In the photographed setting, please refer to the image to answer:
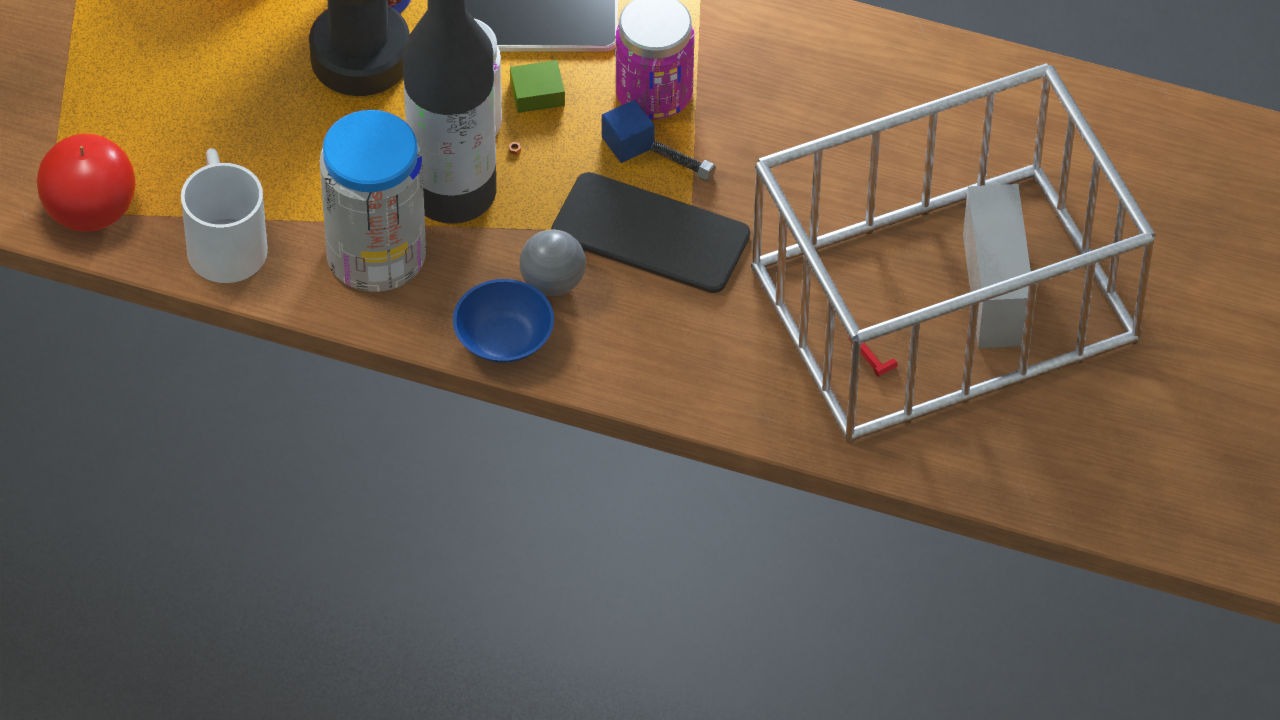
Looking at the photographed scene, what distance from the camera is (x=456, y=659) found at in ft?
15.61

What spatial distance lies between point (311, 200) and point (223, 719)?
0.64 m

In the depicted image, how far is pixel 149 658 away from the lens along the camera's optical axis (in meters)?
4.75

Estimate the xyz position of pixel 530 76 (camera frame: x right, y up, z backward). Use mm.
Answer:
(-96, 249, -4362)

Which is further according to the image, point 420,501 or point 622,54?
point 420,501

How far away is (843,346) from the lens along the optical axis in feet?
13.84

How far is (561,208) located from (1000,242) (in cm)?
38.5

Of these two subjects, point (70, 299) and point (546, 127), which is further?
point (70, 299)

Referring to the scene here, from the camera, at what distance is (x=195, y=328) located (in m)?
4.98

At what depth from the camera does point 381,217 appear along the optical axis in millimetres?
4158

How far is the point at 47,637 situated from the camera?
476.8 cm

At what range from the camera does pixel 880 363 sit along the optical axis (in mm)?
4198

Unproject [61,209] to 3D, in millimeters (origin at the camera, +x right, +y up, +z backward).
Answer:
(-493, 128, -4236)

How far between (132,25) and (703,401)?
64.8 centimetres

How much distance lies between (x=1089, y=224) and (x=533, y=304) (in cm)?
47.8

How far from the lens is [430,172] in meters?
4.24

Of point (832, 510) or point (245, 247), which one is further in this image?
point (832, 510)
